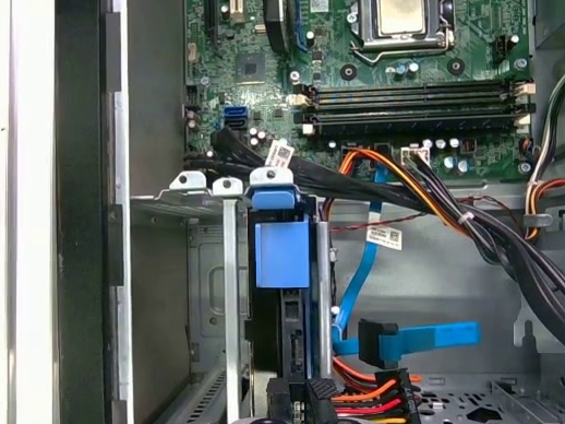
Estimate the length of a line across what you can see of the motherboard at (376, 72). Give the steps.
Actual size ≈ 24.6 cm
Opposite edges: (187, 72), (530, 72)
Size in the image = 530 - 187 = 343 px
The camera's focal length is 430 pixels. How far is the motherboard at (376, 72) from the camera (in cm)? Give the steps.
Depth = focal length * actual size / size in the image = 430 * 24.6 / 343 = 30.8 cm
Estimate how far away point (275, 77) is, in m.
0.320
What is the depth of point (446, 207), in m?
0.252
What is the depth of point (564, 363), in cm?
27.6
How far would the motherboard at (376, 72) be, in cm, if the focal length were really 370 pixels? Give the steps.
Depth = focal length * actual size / size in the image = 370 * 24.6 / 343 = 26.5 cm
